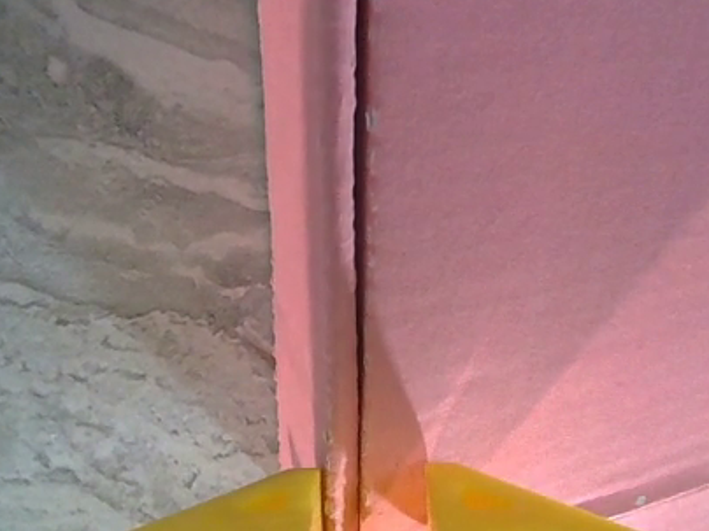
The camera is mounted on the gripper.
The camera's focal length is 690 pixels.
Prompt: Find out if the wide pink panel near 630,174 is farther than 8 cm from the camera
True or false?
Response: True

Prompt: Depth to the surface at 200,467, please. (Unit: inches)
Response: 4.5

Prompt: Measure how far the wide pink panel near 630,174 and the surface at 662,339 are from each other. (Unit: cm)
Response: 4.0

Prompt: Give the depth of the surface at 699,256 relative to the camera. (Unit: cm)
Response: 12.2

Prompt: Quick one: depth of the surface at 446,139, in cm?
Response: 9.0

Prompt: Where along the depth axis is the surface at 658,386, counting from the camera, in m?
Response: 0.136

